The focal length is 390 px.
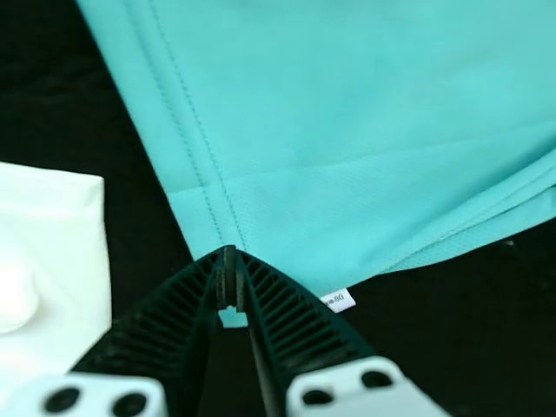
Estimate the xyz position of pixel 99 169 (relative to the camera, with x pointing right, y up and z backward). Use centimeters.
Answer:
(-6.8, 1.3, -16.0)

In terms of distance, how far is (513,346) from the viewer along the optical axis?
18.8 centimetres

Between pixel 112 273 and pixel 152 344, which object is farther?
pixel 112 273

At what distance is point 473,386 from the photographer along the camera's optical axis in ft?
0.649

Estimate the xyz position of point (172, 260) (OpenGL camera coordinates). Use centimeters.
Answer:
(-4.3, -2.5, -17.5)

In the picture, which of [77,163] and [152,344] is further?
[77,163]

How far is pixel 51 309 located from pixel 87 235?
4.1cm

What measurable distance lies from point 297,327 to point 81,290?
118mm

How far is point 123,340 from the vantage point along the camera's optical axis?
0.088 meters

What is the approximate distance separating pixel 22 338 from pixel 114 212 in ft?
0.250

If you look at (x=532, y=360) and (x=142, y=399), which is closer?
(x=142, y=399)

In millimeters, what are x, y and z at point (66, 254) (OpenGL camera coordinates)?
(-85, -22, -167)

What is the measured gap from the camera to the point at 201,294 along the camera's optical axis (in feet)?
0.354

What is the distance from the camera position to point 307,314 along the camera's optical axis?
0.097 m

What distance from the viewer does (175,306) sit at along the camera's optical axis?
10.0 centimetres

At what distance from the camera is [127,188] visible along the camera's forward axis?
164mm

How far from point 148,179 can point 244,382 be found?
4.46 inches

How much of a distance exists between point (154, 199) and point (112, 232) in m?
0.024

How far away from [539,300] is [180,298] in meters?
0.169

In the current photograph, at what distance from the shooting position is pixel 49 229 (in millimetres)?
164

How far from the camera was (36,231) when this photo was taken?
0.164 meters
